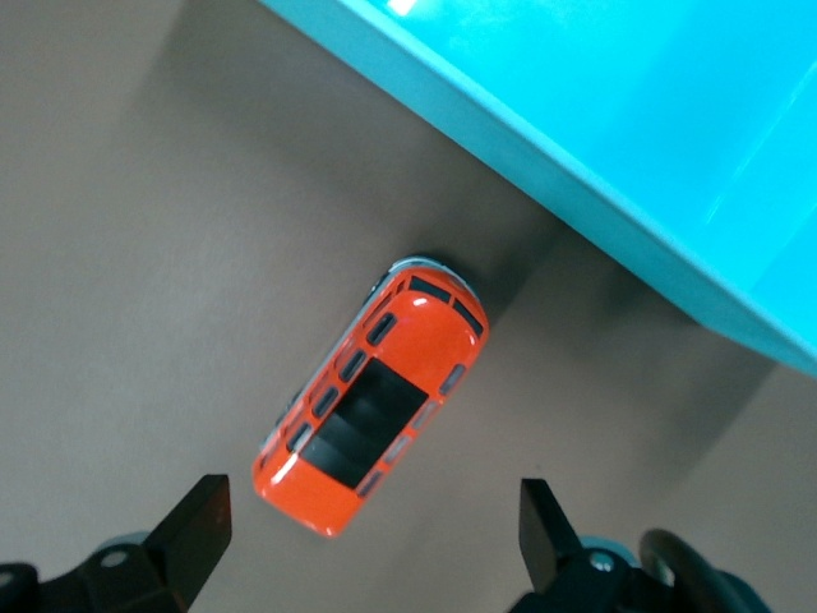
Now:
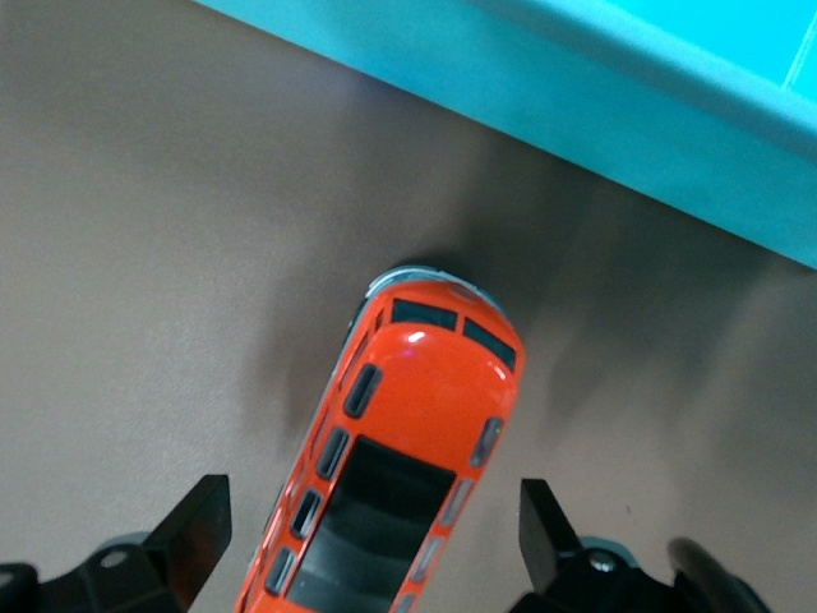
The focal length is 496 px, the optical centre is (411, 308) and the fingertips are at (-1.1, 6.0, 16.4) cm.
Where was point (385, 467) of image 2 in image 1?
[385, 381]
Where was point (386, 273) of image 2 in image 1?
[406, 258]
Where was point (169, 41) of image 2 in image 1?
[287, 62]
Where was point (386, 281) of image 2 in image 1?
[406, 263]
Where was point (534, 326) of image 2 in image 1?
[499, 320]
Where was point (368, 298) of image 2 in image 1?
[390, 272]
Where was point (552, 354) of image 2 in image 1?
[507, 341]
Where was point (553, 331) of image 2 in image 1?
[512, 325]
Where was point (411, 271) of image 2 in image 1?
[424, 261]
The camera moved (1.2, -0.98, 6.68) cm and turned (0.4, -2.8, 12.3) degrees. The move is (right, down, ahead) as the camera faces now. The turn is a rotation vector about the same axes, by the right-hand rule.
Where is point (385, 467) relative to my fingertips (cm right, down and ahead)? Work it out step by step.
Match in image 1: (385, 381)
Lens distortion: small
With the camera's turn undone = (385, 381) rotated by (-0.4, 2.8, -12.3) degrees = (426, 386)
Disparity in y = 386 − 467 = -81 px
Pixels from centre = 386 − 308 = 78 px
Depth = (focal length × move down − pixels from centre × move ahead) ÷ disparity = (496 × (-0.98) − 78 × 6.68) ÷ (-81) = (-486.08 − 521.04) ÷ (-81) = -1007.12 ÷ (-81) = 12.4 cm
Right of the camera = (x − centre x) × depth ÷ focal length = (385 − 411) × 12.4 ÷ 496 = -0.7 cm
Down from the camera = (y − centre y) × depth ÷ focal length = (467 − 308) × 12.4 ÷ 496 = 4.0 cm
Offset = (right, down, depth) − fingertips = (-0.7, 4.0, 12.4) − (-1.1, 6.0, 16.4) = (0.4, -2.0, -4.0) cm
Would closing now pinch that exact spot? no
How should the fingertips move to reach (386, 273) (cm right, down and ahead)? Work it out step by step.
Match in image 1: (406, 258)
Lens distortion: small
With the camera's turn undone = (406, 258) rotated by (-0.4, 2.8, -12.3) degrees = (420, 261)
Disparity in x = 420 − 386 = 34 px
Pixels from centre = 420 − 411 = 9 px
Depth = (focal length × move right − pixels from centre × move ahead) ÷ disparity = (496 × 1.2 − 9 × 6.68) ÷ 34 = (595.2 − 60.12) ÷ 34 = 535.08 ÷ 34 = 15.7 cm
Right of the camera = (x − centre x) × depth ÷ focal length = (386 − 411) × 15.7 ÷ 496 = -0.8 cm
Down from the camera = (y − centre y) × depth ÷ focal length = (273 − 308) × 15.7 ÷ 496 = -1.1 cm
Offset = (right, down, depth) − fingertips = (-0.8, -1.1, 15.7) − (-1.1, 6.0, 16.4) = (0.3, -7.1, -0.7) cm
Would closing now pinch that exact spot? no
